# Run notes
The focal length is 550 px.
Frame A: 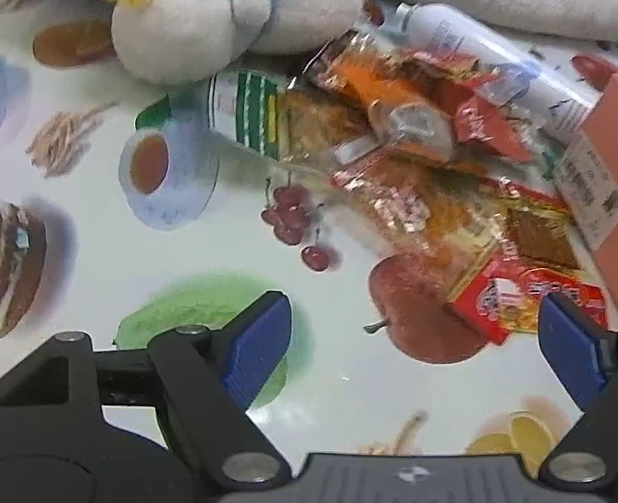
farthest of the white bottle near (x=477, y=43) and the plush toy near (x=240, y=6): The white bottle
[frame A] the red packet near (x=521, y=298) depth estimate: 364 millimeters
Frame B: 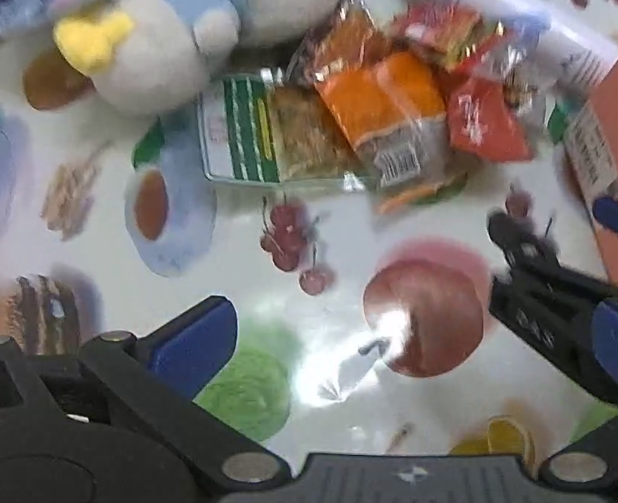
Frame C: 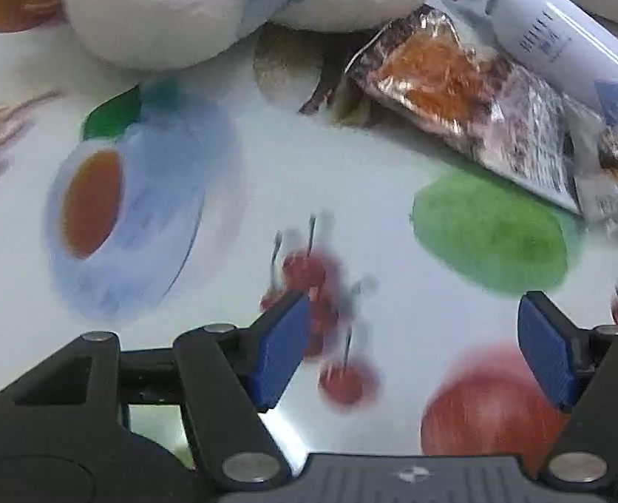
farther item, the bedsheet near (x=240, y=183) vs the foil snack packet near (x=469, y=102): The foil snack packet
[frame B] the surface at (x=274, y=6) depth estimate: 375 millimeters
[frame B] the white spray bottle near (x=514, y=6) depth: 413 millimeters
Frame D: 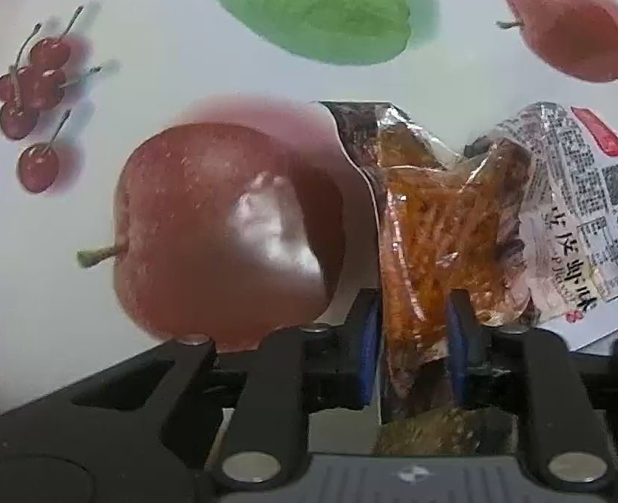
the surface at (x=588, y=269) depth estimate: 182 millimeters
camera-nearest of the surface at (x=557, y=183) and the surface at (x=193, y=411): The surface at (x=193, y=411)
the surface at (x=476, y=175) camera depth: 173 millimeters
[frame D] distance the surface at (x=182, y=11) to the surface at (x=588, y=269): 199 millimeters
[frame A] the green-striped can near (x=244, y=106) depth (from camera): 388 millimeters
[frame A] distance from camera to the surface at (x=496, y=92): 437 millimeters
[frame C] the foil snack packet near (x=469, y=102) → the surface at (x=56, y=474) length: 296 millimeters
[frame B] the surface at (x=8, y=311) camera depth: 363 millimeters
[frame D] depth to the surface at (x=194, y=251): 188 millimeters
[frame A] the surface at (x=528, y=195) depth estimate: 434 millimeters
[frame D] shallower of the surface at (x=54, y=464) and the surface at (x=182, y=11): The surface at (x=54, y=464)
